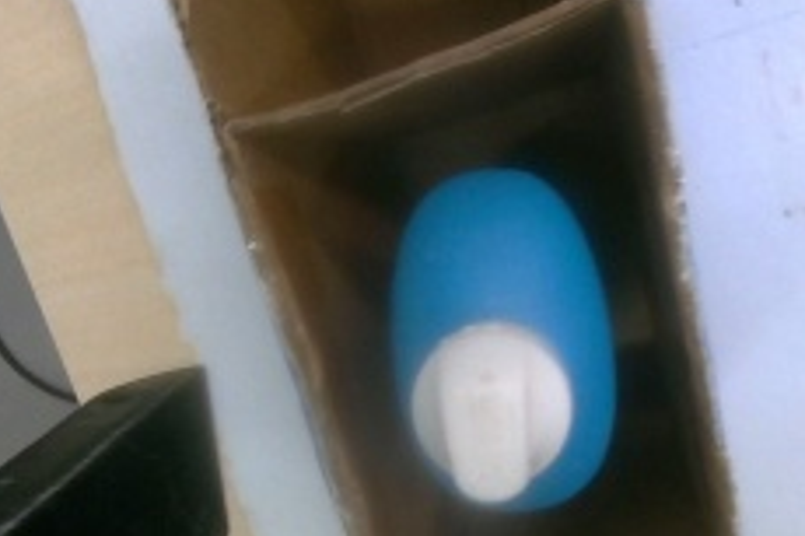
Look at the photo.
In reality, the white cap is 3.1 cm wide.
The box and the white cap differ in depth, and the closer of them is the white cap.
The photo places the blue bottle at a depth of 15.4 cm.
